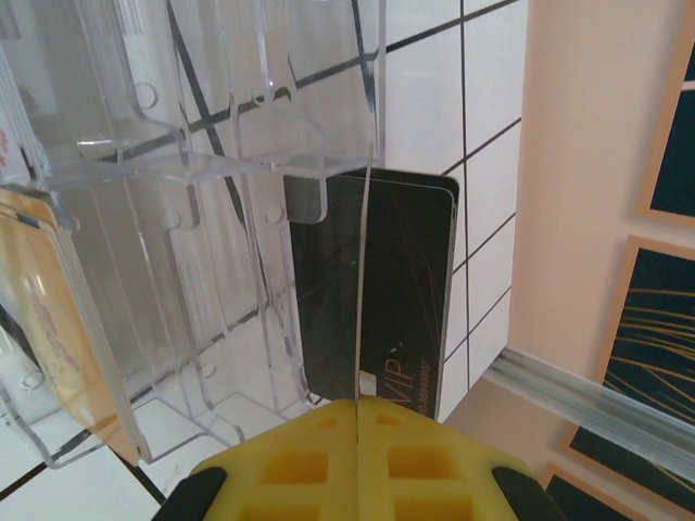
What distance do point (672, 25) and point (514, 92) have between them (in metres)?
0.11

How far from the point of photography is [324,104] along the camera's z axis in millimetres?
222

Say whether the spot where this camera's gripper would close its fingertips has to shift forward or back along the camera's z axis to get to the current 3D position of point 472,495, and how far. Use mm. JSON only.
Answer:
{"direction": "back", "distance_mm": 36}

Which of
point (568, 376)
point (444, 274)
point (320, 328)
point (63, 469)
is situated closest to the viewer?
point (444, 274)

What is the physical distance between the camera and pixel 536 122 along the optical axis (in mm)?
402

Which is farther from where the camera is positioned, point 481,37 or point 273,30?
point 481,37

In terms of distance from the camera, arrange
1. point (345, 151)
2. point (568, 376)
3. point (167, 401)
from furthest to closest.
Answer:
point (568, 376)
point (345, 151)
point (167, 401)

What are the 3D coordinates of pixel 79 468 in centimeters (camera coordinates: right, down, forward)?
(-11.7, 8.9, 18.6)

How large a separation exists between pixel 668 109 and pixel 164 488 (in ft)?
1.45

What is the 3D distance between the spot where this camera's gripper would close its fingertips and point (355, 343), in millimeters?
55

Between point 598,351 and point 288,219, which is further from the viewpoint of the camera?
point 598,351

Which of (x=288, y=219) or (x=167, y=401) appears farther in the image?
(x=167, y=401)

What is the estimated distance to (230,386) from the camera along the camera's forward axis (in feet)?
0.76

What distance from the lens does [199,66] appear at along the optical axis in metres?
0.17

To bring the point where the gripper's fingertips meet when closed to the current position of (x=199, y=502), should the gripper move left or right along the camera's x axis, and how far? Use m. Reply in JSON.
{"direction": "left", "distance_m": 0.022}

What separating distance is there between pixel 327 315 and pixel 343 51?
0.15 m

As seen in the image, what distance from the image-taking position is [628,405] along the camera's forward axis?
0.51 meters

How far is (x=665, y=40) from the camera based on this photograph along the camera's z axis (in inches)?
12.50

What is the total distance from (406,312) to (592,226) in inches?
14.65

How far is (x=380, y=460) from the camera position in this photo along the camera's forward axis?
2.60 inches

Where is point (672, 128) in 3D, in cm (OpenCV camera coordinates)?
(26.3, -11.0, 34.3)

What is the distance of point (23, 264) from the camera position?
0.13 meters

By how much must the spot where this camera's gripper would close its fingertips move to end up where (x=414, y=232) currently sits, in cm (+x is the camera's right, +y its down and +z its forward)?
(1.7, -4.4, 3.1)

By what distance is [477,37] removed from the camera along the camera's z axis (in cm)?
30.2

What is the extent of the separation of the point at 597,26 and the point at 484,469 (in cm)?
39.5

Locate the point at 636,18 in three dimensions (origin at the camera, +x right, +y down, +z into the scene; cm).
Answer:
(21.8, -18.5, 32.0)

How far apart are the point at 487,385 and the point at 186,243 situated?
52.3cm
